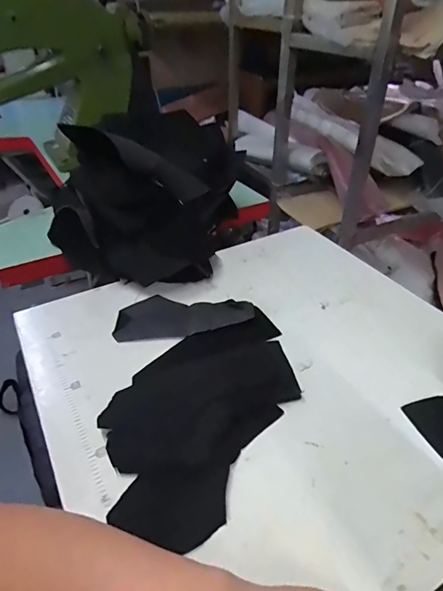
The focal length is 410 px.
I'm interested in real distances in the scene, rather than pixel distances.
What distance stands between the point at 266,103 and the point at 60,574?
6.935 ft

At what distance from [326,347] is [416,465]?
17.0 centimetres

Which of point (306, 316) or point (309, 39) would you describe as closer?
point (306, 316)

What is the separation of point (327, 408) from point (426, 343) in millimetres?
167

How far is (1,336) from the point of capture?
163.6 centimetres

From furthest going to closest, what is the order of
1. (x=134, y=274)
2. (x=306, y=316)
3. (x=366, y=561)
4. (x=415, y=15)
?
(x=415, y=15) > (x=134, y=274) > (x=306, y=316) > (x=366, y=561)

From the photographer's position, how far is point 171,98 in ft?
6.196

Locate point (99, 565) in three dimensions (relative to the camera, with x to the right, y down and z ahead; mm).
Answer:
(-80, 176, 269)

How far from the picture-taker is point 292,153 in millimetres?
1273

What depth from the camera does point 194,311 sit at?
0.580 m

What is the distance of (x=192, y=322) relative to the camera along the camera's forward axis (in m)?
0.558

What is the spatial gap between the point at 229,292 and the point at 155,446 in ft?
0.911

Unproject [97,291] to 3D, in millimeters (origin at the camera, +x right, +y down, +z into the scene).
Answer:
(-187, -6, 621)

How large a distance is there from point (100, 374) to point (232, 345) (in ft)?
0.526

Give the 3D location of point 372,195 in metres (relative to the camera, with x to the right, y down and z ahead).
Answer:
(0.379, -0.251, 1.033)

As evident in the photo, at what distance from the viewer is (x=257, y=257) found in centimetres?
70.6

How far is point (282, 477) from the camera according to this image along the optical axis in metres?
0.393

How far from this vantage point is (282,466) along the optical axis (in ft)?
1.315

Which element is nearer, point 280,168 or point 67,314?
point 67,314

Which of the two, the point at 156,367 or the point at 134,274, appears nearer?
the point at 156,367

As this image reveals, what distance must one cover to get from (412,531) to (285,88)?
1.094 m

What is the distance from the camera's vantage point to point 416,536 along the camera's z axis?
35.1 centimetres

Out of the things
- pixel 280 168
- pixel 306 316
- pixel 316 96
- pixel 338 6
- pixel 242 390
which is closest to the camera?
pixel 242 390
